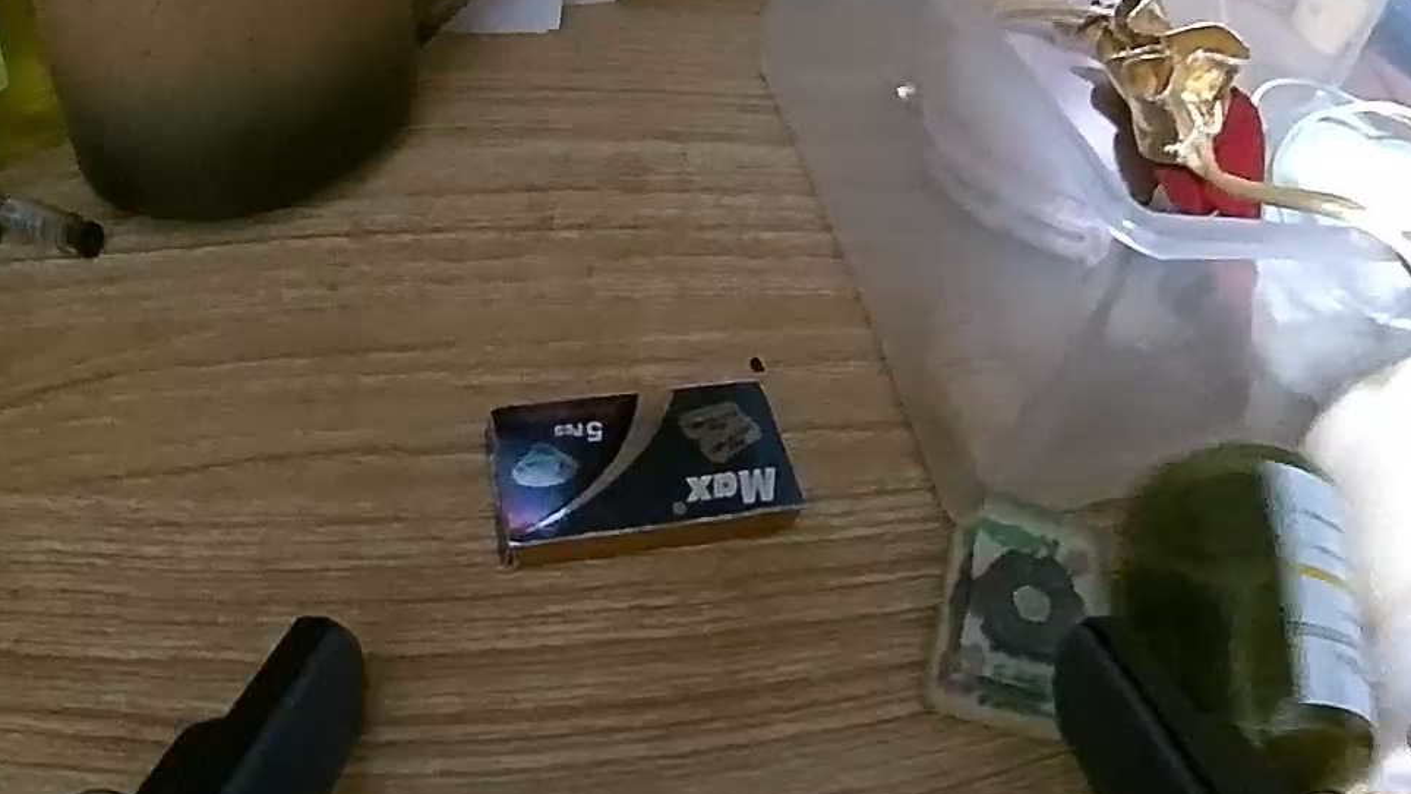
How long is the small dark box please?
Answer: about 4.7 cm
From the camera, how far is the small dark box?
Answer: about 14.3 cm
